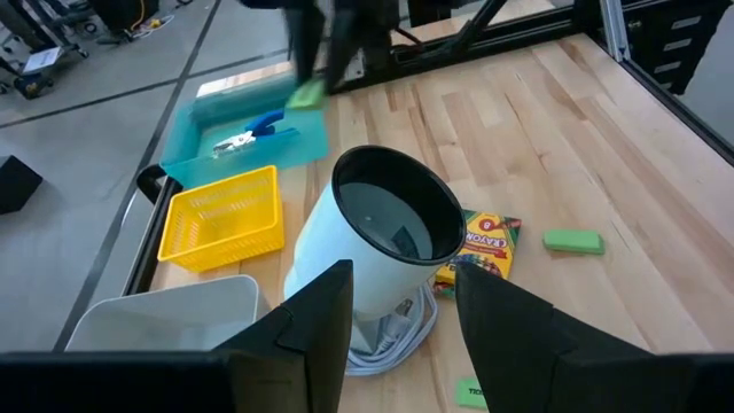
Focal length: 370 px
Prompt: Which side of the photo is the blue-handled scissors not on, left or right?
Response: Right

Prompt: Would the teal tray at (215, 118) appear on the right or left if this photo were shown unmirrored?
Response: Left

